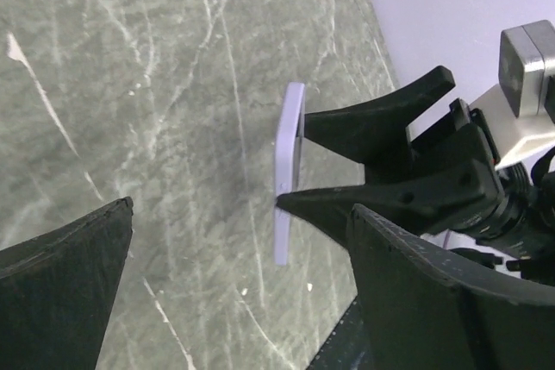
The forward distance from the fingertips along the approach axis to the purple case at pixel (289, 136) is 7.6 centimeters.
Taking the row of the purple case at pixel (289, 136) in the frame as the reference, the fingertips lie below it.
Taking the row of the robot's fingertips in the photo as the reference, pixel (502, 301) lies below it.
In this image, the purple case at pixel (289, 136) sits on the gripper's right.
